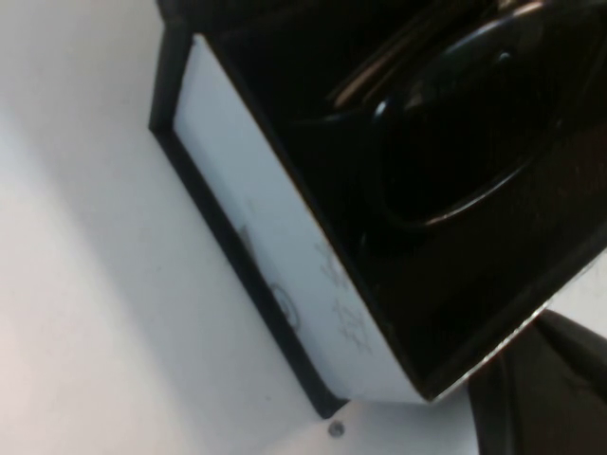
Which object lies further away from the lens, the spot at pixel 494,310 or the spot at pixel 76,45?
the spot at pixel 76,45
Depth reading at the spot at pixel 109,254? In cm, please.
10 centimetres
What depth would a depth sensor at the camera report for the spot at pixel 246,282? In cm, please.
11 centimetres
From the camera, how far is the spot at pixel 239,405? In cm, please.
10 centimetres
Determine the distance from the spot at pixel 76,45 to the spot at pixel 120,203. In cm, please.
3 centimetres
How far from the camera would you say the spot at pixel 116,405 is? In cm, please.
10 centimetres
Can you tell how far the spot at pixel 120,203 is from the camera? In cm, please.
11 centimetres
